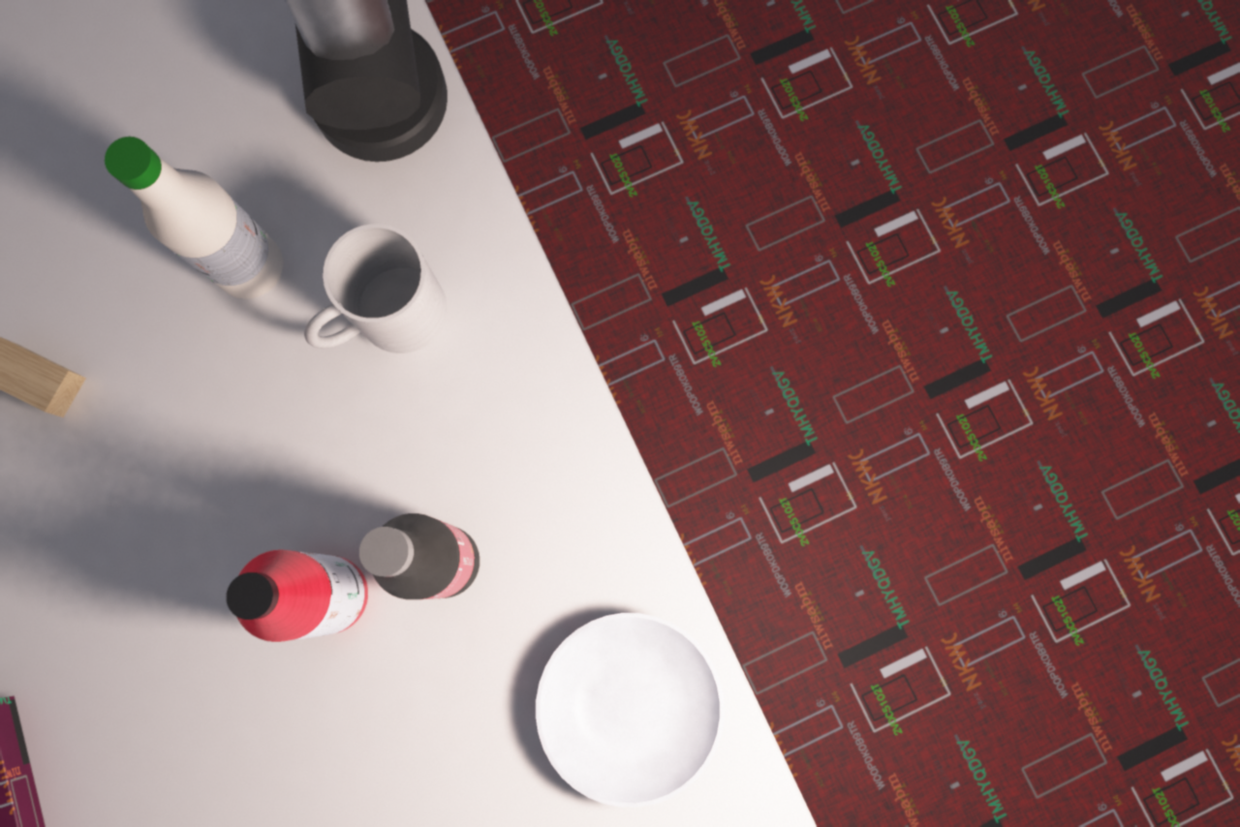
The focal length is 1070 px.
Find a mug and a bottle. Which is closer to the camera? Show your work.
Mug: at (380, 289), depth: about 91.5 cm
Bottle: at (297, 596), depth: about 72.0 cm
Comparison: 72.0 < 91.5
Closer to the camera: bottle
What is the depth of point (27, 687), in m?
0.864
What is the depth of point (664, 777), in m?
0.837
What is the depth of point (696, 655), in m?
0.845
